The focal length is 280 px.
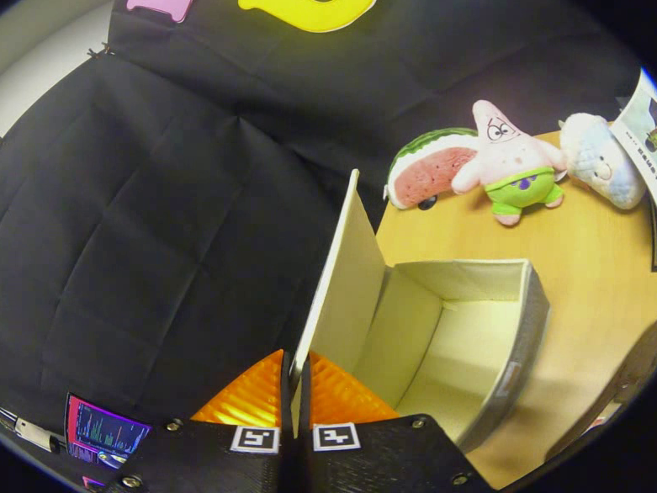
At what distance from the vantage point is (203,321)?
2.518ft

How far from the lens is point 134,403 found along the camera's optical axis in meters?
0.60

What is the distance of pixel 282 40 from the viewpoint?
0.51 meters

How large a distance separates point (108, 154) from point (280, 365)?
935mm

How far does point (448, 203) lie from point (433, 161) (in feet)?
0.40

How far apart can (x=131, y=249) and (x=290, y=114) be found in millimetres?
688

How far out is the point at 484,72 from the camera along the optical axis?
403 mm

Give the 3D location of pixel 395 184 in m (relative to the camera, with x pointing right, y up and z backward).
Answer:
(0.159, 0.163, -0.615)

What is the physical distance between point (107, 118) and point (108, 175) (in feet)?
0.85

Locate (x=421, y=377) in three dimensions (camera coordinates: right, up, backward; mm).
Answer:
(154, -237, -377)

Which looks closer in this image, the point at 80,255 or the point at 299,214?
the point at 80,255

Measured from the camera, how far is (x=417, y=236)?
2.007 ft

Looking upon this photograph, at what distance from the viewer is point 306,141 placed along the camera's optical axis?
87.8 centimetres

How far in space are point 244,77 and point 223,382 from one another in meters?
1.14

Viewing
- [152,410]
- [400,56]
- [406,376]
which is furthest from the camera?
[152,410]

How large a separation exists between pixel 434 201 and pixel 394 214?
0.13 m

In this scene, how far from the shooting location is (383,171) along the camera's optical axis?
86.4 cm

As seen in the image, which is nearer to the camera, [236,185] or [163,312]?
[163,312]

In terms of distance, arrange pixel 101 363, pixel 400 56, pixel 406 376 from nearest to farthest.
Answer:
pixel 406 376 → pixel 400 56 → pixel 101 363

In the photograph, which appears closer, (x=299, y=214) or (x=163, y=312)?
(x=163, y=312)

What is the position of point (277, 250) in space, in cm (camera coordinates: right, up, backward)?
(-17.4, -1.5, -93.1)

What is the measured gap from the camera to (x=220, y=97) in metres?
0.78

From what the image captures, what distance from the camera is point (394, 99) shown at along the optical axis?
23.23 inches
